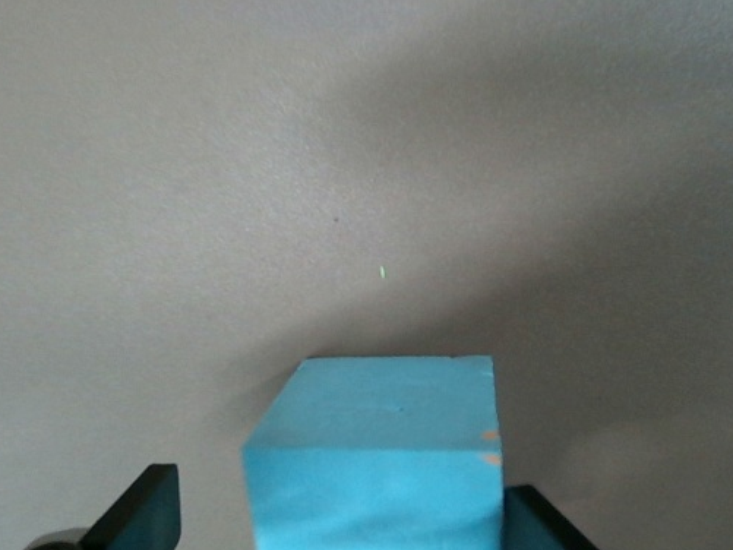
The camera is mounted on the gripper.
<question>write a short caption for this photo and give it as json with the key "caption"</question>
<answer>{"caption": "a light blue block between dark gripper fingers over a plain grey surface"}</answer>
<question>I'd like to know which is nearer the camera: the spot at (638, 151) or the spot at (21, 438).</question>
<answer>The spot at (638, 151).</answer>
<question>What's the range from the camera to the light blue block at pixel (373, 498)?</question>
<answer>About 13.2 cm.</answer>
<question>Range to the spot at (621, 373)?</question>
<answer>About 17.5 cm.</answer>
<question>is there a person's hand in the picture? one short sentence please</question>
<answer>no, there's no hand in view.</answer>
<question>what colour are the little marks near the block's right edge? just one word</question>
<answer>orange</answer>
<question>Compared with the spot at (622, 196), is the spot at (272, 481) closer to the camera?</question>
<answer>Yes.</answer>
